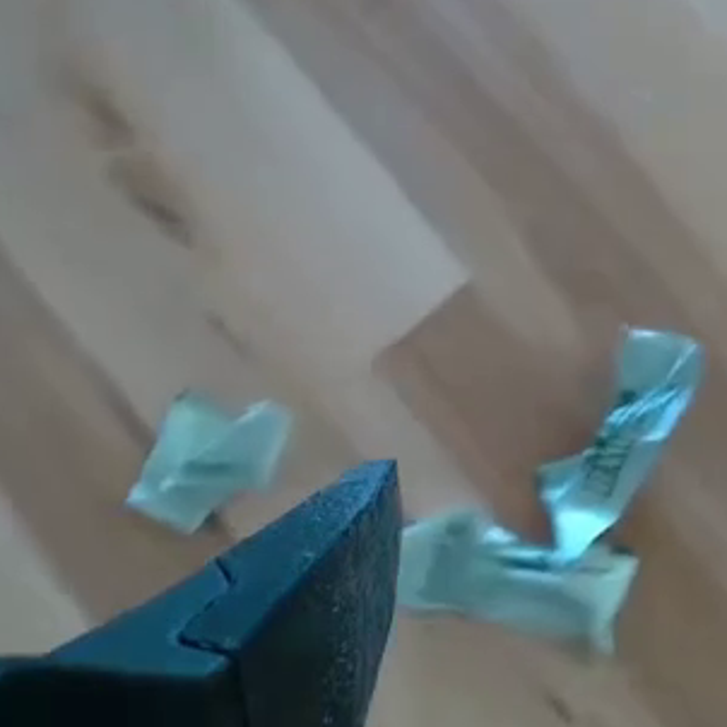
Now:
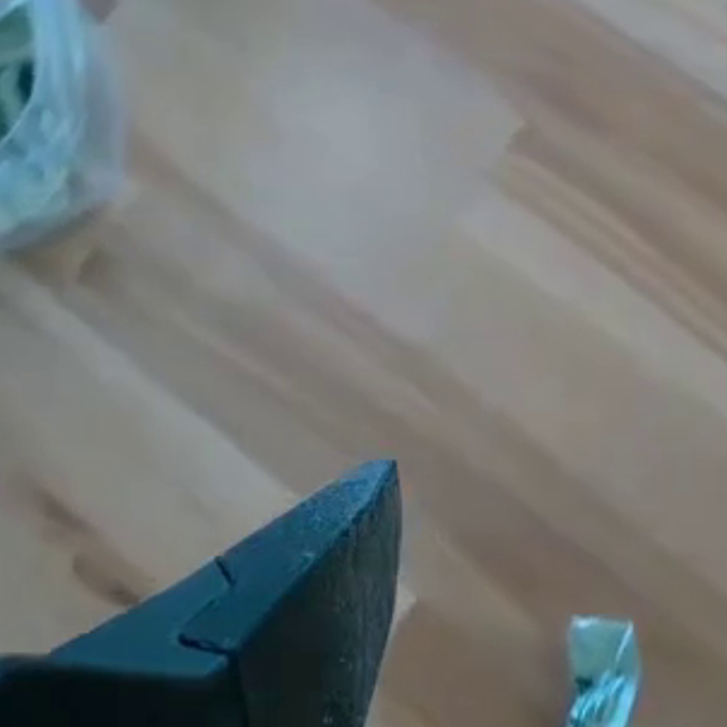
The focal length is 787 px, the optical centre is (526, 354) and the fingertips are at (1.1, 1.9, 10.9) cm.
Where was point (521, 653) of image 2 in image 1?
[561, 368]
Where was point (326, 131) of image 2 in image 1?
out of view
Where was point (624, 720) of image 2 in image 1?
[666, 430]
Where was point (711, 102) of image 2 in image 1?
out of view
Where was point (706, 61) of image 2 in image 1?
out of view
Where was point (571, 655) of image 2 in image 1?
[618, 369]
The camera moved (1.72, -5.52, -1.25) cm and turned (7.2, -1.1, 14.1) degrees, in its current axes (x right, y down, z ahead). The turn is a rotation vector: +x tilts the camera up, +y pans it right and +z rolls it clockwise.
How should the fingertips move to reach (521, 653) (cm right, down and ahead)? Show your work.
Same point in image 1: (561, 368)
Lens distortion: small
With the camera's turn undone = (561, 368) rotated by (-7.2, 1.1, -14.1) degrees = (591, 456)
Disparity in y = 456 - 653 = -197 px
Pixels from centre = 456 - 354 = 102 px
Depth = (focal length * move down - pixels from centre * move ahead) / disparity = (787 * (-5.52) - 102 * (-1.25)) / (-197) = (-4344.24 - (-127.5)) / (-197) = -4216.74 / (-197) = 21.4 cm
Right of the camera = (x - centre x) * depth / focal length = (521 - 526) * 21.4 / 787 = -0.1 cm
Down from the camera = (y - centre y) * depth / focal length = (653 - 354) * 21.4 / 787 = 8.1 cm
From the fingertips = (right, down, depth) - fingertips = (-0.1, 8.1, 21.4) - (1.1, 1.9, 10.9) = (-1.2, 6.2, 10.5) cm
Would the fingertips close on that exact spot? no
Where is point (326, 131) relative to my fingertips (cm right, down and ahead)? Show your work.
Same point in image 1: out of view, so can't triangulate
Depth by eye ≈ 23.8 cm
Right of the camera = (x - centre x) * depth / focal length = (326 - 526) * 23.8 / 787 = -6.0 cm
Down from the camera = (y - centre y) * depth / focal length = (131 - 354) * 23.8 / 787 = -6.7 cm
From the fingertips = (right, down, depth) - fingertips = (-6.0, -6.7, 23.8) - (1.1, 1.9, 10.9) = (-7.1, -8.6, 12.9) cm
Would the fingertips close on that exact spot? no
